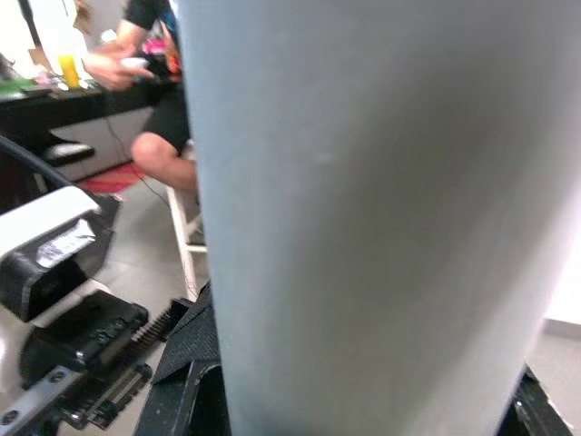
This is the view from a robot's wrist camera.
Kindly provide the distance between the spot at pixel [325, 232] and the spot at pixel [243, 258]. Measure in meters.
approx. 0.012 meters
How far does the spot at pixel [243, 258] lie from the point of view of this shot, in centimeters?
approx. 4.8 centimeters
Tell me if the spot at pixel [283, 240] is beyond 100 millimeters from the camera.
no
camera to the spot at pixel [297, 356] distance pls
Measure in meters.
approx. 0.053 meters
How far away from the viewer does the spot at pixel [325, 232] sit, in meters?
approx. 0.042 meters
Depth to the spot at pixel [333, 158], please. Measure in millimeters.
approx. 39 millimeters
